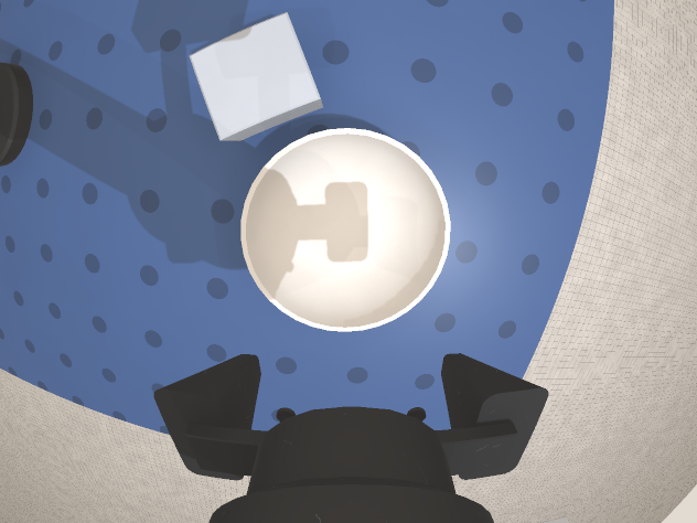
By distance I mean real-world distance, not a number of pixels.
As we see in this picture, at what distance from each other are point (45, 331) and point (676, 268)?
1.757 metres

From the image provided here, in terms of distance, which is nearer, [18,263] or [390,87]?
[390,87]

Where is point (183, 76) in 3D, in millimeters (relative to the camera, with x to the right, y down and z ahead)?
(-105, -118, 184)

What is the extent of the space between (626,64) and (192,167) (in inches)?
48.53

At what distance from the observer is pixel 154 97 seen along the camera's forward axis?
0.187 meters

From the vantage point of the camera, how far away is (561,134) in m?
0.204

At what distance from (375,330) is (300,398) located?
0.284ft

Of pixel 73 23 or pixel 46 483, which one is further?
pixel 46 483

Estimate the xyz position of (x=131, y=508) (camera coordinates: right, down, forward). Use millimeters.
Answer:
(-1186, 1349, 1313)

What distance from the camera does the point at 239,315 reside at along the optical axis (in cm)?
23.9

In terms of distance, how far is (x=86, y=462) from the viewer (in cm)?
119.0

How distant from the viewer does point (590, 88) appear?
193 millimetres

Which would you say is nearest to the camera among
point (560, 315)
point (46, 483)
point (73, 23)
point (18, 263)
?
point (73, 23)

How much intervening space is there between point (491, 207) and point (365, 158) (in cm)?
9.3

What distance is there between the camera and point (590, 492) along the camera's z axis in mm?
1443

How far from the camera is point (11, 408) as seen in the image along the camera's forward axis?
1.090 metres

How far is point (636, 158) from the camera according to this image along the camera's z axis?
2.692 feet
